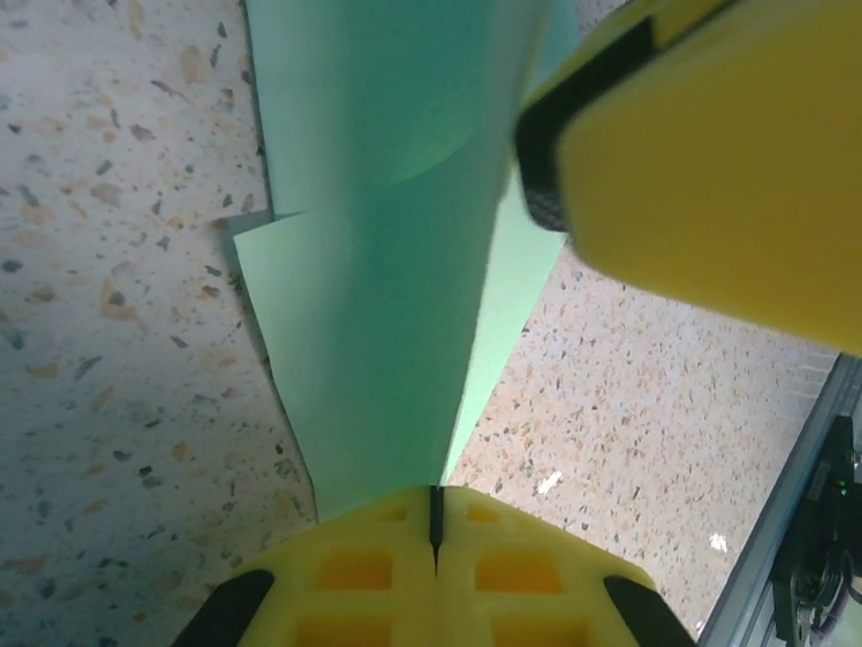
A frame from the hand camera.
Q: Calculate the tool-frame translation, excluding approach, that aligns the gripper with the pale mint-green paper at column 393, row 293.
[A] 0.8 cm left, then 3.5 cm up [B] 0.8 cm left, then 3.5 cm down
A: [A]
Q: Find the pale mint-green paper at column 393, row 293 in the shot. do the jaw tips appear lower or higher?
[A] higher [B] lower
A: [B]
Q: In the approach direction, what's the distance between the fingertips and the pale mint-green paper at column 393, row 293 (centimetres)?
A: 1.9 cm
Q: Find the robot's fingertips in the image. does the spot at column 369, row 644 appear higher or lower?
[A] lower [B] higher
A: [A]
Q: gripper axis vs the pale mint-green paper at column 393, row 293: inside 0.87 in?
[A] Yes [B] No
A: [B]
